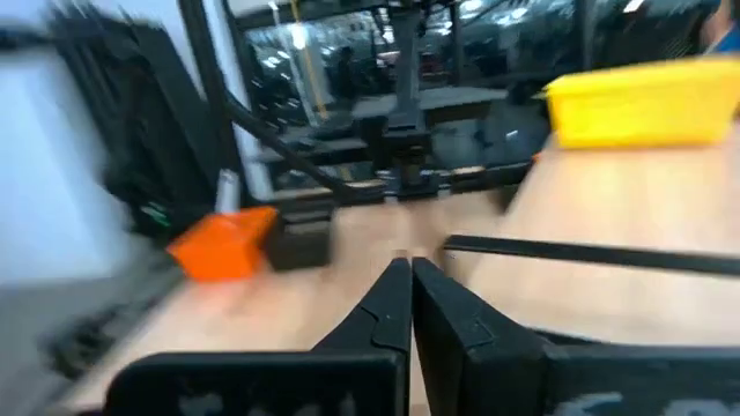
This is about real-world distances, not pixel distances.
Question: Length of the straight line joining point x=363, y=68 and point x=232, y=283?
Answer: roughly 354.1 centimeters

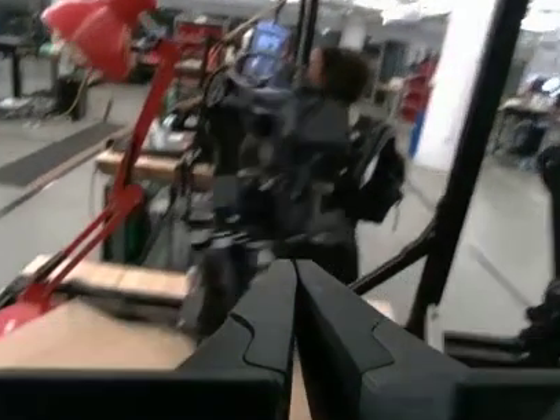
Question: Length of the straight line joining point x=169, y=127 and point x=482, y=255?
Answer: roughly 265.2 centimeters

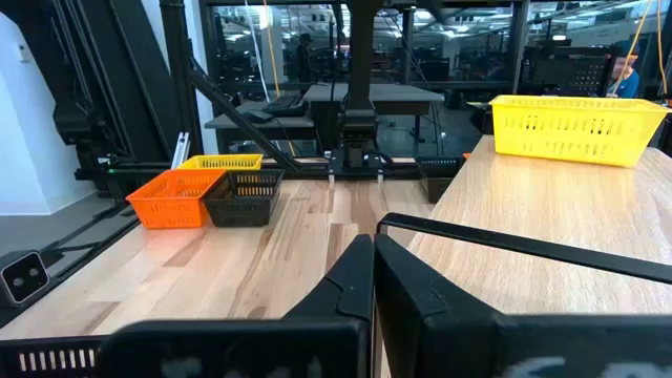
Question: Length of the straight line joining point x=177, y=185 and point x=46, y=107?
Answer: roughly 289.9 centimeters

